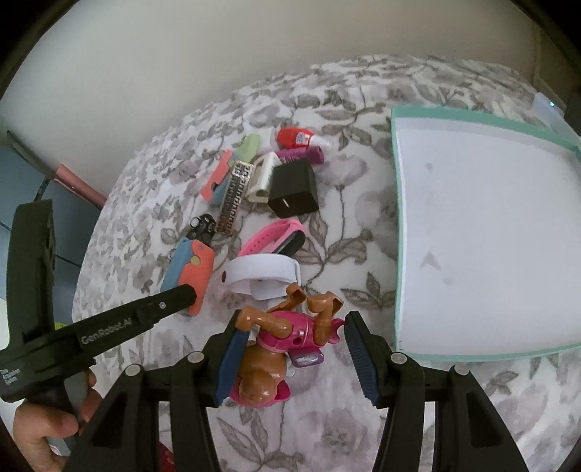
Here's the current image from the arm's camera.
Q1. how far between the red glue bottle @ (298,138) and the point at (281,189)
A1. Straight line: 8.6 cm.

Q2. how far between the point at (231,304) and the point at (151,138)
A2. Straight line: 79.2 cm.

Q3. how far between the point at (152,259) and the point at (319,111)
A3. Straight line: 33.3 cm.

